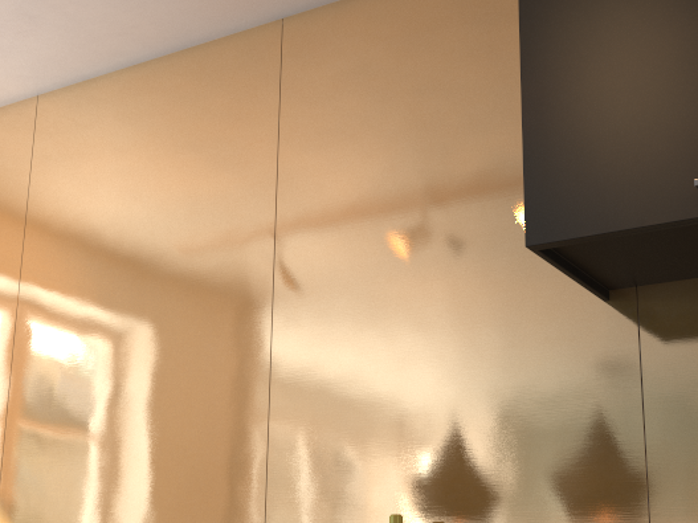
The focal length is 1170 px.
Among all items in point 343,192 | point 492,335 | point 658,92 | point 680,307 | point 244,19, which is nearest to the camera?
point 658,92

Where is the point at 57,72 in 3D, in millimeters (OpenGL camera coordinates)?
(-1006, 653, -4049)

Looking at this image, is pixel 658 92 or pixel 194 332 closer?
pixel 658 92

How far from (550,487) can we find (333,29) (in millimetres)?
1549

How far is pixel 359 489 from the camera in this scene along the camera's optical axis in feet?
10.1

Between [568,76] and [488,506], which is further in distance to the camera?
[488,506]

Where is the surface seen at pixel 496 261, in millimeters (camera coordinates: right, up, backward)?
(381, -1, -3044)

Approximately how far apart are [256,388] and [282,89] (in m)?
0.93

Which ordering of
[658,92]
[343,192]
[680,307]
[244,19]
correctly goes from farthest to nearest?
[244,19], [343,192], [680,307], [658,92]

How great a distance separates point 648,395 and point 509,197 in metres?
0.65

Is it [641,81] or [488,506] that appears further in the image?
[488,506]

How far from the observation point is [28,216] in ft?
13.4

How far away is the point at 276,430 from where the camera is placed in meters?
3.27

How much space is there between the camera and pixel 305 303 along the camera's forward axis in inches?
131

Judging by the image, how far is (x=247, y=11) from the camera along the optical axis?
364 centimetres

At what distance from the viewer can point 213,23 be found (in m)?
3.71

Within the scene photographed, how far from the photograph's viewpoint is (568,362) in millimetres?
2860

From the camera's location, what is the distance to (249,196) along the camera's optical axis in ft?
11.7

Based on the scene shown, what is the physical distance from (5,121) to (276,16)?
1.22 metres

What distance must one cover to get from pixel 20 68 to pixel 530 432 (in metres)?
2.23

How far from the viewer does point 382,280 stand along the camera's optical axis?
10.5 feet

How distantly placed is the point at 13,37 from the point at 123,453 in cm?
140

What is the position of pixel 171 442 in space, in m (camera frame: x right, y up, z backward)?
(-0.53, -0.54, -3.45)
